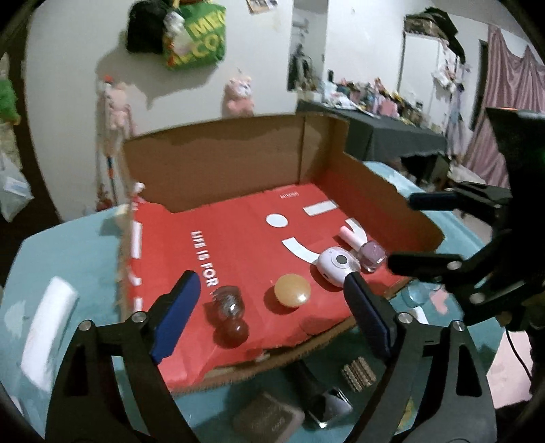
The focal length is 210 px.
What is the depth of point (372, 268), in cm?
24.3
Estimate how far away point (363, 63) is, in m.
1.29
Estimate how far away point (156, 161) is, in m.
0.26
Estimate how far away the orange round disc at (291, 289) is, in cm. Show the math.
True size ~ 3.8 cm
Edge pixels: (277, 279), (307, 301)
Size in pixels = sqrt((307 - 277)**2 + (301 - 279)**2) = 37 px
Depth = focal length * true size / size in pixels = 210 * 3.8 / 37 = 21.6 cm
